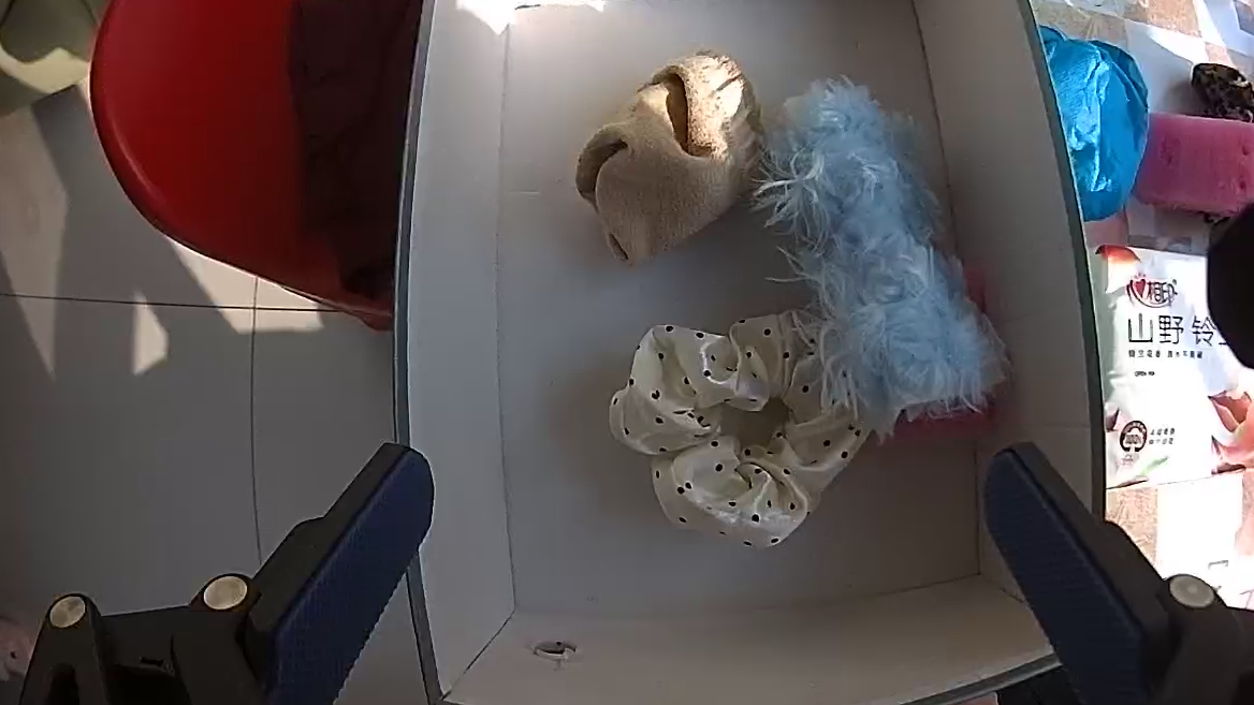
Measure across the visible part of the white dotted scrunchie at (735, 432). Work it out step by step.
True size ≈ 8.1 cm
Edge pixels: (682, 326), (807, 516)
Apparent size = √((807 − 682)² + (516 − 326)²) = 227 px
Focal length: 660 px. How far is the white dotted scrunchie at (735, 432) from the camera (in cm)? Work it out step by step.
Depth = focal length × true size / apparent size = 660 × 8.1 / 227 = 23.6 cm
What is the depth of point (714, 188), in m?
0.235
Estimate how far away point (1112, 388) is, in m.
0.203
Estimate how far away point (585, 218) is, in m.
0.273
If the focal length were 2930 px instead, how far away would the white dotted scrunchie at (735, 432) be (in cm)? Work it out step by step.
Depth = focal length × true size / apparent size = 2930 × 8.1 / 227 = 104.6 cm
